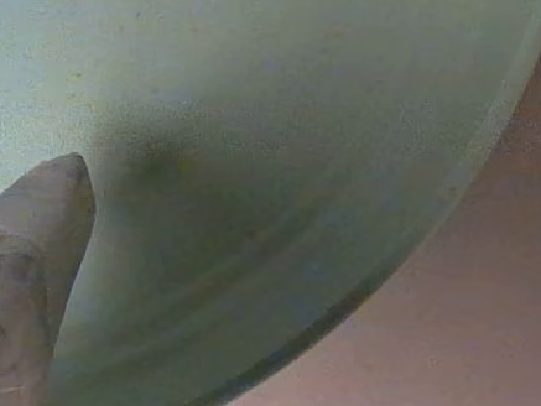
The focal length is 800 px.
Depth to point <229, 310>, please. Use inches.
around 5.0 inches

What's the distance from my viewpoint to point <390, 113>? Use inches.
around 5.3 inches

Depth-wise, point <520, 0> or point <198, 78>: which comes first?
point <520, 0>

